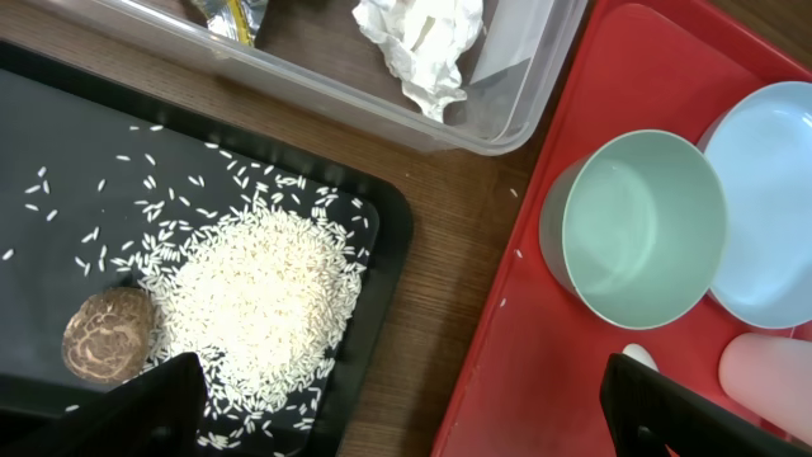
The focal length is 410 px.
20 cm forward along the gripper axis — would that still leave it short of the black tray @ (34,399)? Answer in JSON.
Answer:
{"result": false}
What move in the plane normal to the approach direction makes the tool tip face the black tray @ (34,399) head-on? Report lengths in cm. Answer in JSON. Count right and down as positive.
Answer:
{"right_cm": -19.3, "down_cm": 10.0}
